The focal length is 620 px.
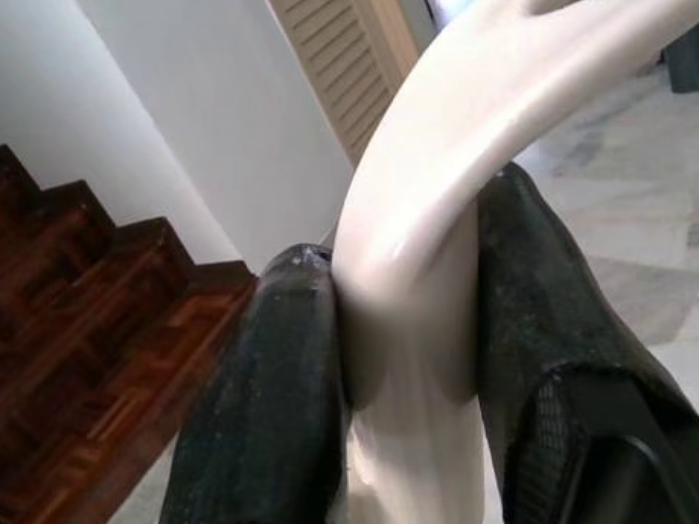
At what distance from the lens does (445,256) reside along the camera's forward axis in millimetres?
69

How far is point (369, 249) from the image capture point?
0.072 m

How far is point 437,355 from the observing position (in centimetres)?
7.6

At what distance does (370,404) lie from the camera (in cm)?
8.6

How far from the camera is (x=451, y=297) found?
0.072 meters

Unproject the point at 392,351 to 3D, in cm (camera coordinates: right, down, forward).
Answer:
(0.5, 1.1, 7.6)

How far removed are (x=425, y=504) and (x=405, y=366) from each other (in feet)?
0.119

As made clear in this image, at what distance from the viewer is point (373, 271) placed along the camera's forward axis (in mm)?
71

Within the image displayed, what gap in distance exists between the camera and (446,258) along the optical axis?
0.069 metres

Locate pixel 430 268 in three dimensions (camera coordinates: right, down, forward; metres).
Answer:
(0.009, 0.001, 0.068)

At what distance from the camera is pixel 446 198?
0.065 meters

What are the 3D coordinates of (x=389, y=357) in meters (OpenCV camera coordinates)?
(0.005, 0.012, 0.077)

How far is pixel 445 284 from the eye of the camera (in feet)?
0.232
